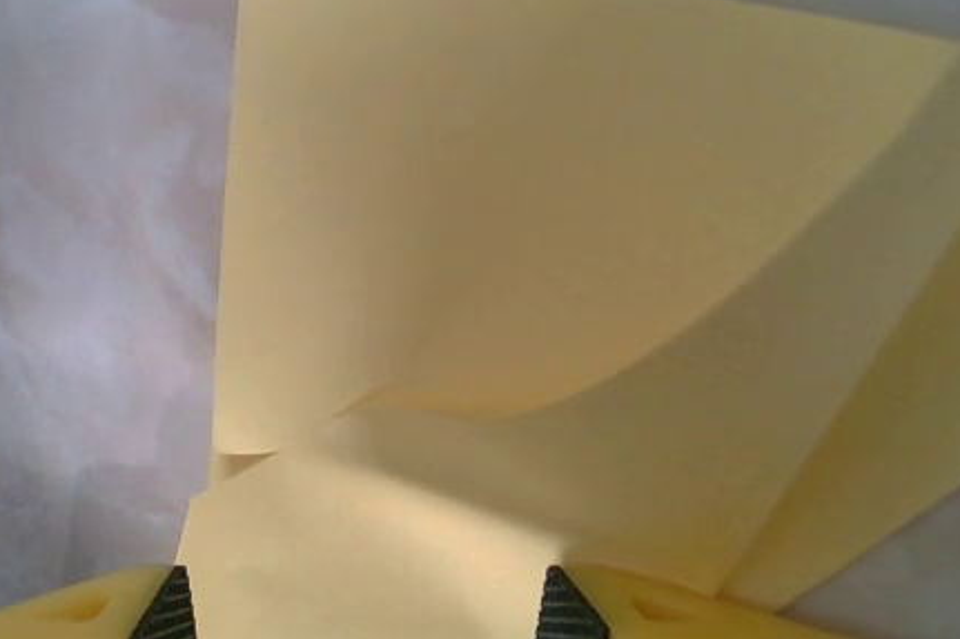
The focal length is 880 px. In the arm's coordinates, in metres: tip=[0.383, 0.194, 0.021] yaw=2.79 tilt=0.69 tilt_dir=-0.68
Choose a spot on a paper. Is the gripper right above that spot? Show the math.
Paper: at (546, 246)
Spot straight below the gripper: (424, 568)
Gap right in the picture ≈ 0.012 m
Gap up in the picture ≈ 0.039 m
Picture right, in the arm's axes = (cos(yaw), sin(yaw)) = (cos(2.79), sin(2.79)) = (-0.939, 0.344)
Picture up, in the arm's axes = (-sin(yaw), cos(yaw)) = (-0.344, -0.939)
Move = gap right · picture right + gap up · picture up = 0.012 · (-0.939, 0.344) + 0.039 · (-0.344, -0.939) = (-0.025, -0.032) m
New position = tip + move = (0.383, 0.194) + (-0.025, -0.032) = (0.358, 0.162) m
Length of the move = √((-0.025)² + (-0.032)²) = 0.041 m
Lined up (within 0.02 m)? 0.041 ≥ 0.02, so no
